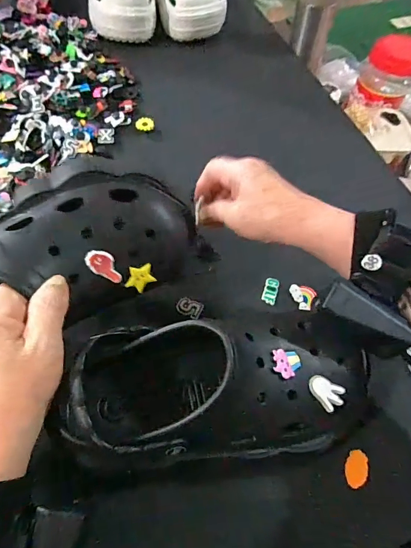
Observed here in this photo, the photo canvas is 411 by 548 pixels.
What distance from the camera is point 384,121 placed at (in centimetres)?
73.3

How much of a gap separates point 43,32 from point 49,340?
1.975 ft

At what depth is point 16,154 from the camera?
0.470 meters

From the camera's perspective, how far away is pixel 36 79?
0.549 meters

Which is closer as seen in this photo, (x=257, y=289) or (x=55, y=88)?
(x=257, y=289)

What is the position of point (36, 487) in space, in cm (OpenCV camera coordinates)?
(-11.9, 15.0, 23.3)

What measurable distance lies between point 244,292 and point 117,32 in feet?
1.678

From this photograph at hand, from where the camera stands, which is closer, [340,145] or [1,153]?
[1,153]

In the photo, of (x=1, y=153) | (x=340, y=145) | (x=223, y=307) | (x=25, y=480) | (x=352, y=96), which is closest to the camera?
(x=25, y=480)

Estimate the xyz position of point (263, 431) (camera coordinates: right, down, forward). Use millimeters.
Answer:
(44, 129, 297)

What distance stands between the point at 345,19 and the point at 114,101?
130.2 centimetres

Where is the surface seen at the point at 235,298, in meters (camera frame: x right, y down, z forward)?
(0.029, 0.031, 0.412)

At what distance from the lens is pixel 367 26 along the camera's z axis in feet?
4.952

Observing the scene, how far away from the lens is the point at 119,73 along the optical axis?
1.945 ft

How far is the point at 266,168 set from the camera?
346 mm

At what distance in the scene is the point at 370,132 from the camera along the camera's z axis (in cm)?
69.2

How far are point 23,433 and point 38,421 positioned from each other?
1.2 centimetres

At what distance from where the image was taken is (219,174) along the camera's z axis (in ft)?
1.185

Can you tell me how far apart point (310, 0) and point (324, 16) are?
3.8cm

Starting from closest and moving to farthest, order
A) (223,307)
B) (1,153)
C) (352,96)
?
(223,307)
(1,153)
(352,96)

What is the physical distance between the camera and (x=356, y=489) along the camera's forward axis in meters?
0.314

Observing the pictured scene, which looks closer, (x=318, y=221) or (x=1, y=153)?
(x=318, y=221)

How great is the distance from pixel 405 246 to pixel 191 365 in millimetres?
180
